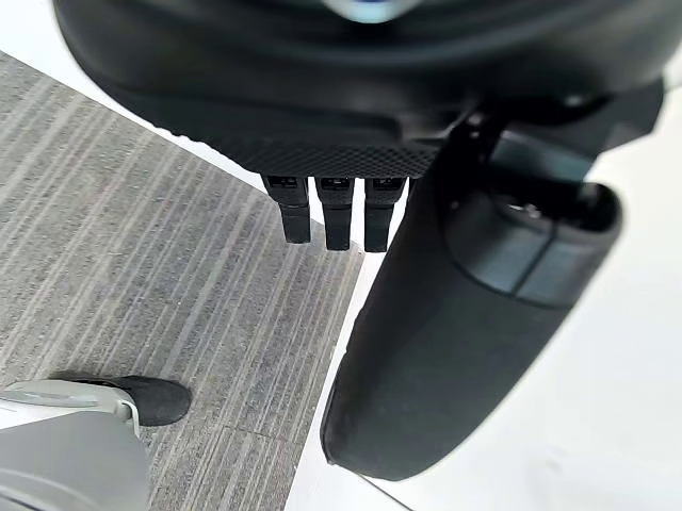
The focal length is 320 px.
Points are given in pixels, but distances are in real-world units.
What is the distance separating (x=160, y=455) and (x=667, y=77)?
751 millimetres

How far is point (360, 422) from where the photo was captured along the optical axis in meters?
0.06

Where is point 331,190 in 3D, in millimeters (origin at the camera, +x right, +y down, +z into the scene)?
(-9, -32, 124)

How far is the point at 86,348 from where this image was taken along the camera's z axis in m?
0.47

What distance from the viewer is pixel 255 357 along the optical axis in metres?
0.58

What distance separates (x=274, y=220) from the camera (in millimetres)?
648

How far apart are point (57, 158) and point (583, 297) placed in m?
0.73

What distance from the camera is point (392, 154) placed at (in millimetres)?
70

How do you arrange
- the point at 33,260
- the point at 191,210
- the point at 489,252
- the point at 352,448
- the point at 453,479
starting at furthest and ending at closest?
the point at 191,210, the point at 33,260, the point at 453,479, the point at 352,448, the point at 489,252

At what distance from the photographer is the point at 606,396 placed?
230 millimetres

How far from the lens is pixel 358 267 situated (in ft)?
2.37

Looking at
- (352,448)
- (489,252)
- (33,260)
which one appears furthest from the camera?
(33,260)

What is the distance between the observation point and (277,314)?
0.61m

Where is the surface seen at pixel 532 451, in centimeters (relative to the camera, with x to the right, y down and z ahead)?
(14.4, 14.8, 25.7)

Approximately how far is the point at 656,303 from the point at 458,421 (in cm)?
26.1

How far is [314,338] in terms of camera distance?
0.64 meters

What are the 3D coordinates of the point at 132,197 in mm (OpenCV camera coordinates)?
(-374, -123, 532)

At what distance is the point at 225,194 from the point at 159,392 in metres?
0.36

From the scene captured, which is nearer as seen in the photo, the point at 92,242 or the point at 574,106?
the point at 574,106

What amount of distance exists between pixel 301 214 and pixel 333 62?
11.4 cm

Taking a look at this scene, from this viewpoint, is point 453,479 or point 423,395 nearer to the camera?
point 423,395

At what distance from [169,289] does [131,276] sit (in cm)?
5.8

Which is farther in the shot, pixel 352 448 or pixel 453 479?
pixel 453 479
